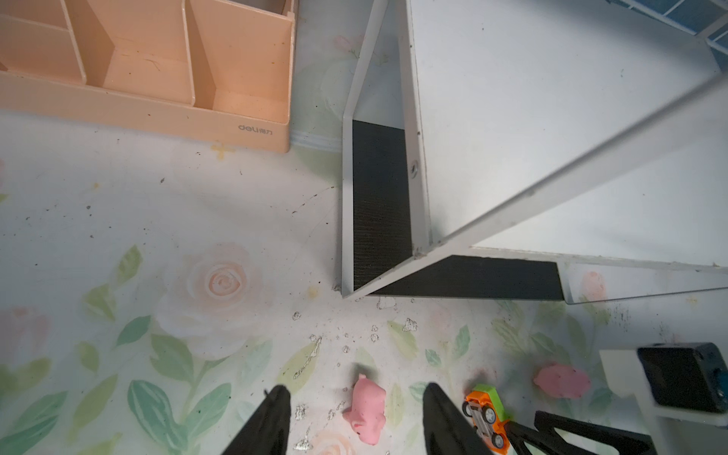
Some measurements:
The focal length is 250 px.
**What is the distance between the camera and the surface at (91, 215)? Report lengths in centimeters.**
22.2

**What is the distance between the camera and the surface at (434, 78)? Report lengths in centimeters.**
12.4

**What is the distance between the camera and the surface at (243, 240)? Report lengths in centimeters.**
24.9

**What is the distance between the camera and the surface at (432, 380)? Report lengths in centimeters.**
26.3

**What is the distance between the camera and the surface at (573, 25)? Report lengths in centimeters.**
16.9

**What is the distance between the camera and the surface at (468, 43)? Report lengths in centimeters.**
13.7

**How far from the camera would you say the surface at (340, 404) is? Report lengths in centimeters.**
23.6

